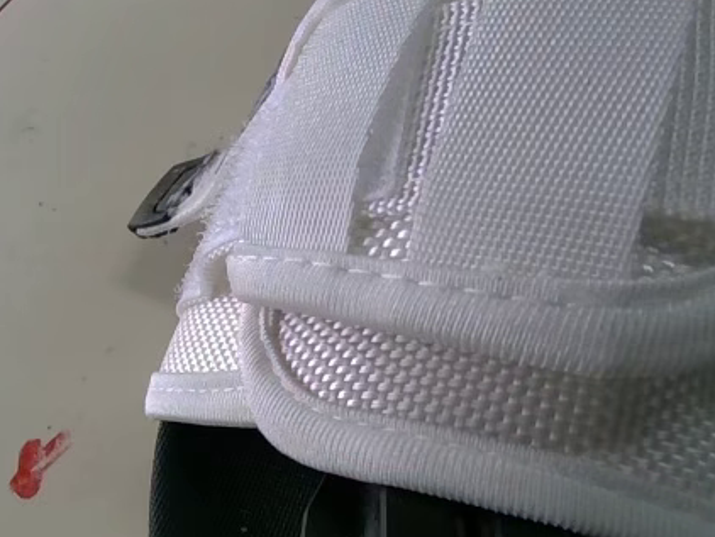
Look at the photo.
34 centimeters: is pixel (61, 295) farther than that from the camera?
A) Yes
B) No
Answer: B)
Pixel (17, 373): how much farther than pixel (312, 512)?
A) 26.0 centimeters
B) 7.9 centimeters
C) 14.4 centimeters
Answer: B)
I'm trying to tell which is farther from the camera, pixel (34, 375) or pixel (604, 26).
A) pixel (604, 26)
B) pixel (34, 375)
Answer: B)
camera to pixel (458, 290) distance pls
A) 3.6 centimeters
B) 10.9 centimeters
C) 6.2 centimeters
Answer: C)
